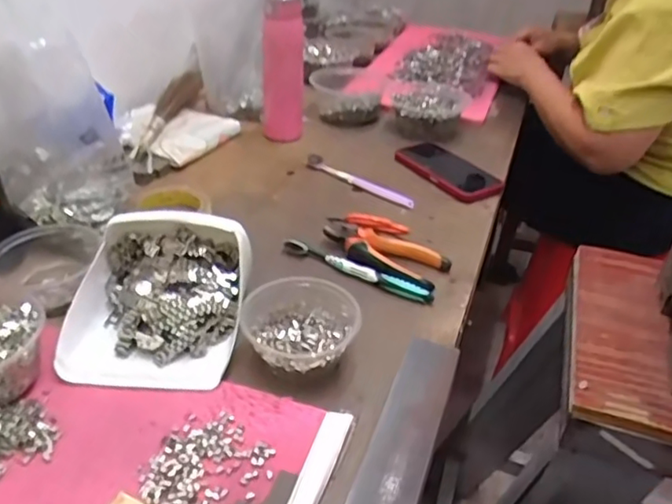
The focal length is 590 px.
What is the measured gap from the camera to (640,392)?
58.3 cm

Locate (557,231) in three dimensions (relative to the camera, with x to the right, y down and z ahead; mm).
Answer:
(493, -45, 1317)

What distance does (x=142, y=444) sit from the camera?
45.8 cm

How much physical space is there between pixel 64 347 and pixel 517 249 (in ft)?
4.90

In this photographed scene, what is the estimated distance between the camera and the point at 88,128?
0.66 meters

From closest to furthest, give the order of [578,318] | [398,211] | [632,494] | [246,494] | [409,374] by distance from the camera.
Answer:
[246,494] → [409,374] → [632,494] → [578,318] → [398,211]

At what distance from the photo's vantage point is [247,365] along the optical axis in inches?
20.77

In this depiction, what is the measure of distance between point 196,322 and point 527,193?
2.969 ft

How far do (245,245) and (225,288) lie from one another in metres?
0.04

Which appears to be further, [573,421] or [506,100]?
[506,100]

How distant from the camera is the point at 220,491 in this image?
428 millimetres

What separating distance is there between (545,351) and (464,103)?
17.38 inches

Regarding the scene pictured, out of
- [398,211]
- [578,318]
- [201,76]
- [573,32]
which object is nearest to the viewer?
[578,318]

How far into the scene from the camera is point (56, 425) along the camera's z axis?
46.9cm

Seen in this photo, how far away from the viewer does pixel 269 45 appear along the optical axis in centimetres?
91.2

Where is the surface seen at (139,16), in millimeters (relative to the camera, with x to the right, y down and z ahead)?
(-315, -378, 954)

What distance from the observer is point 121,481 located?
0.43 metres

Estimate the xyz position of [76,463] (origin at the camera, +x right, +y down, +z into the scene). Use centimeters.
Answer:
(-19.5, 15.9, 44.4)

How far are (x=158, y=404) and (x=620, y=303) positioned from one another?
1.754 feet

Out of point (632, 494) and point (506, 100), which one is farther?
point (506, 100)

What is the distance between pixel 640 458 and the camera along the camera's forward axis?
0.57 meters

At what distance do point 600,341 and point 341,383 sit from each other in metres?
0.30

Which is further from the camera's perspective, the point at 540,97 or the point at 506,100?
the point at 506,100
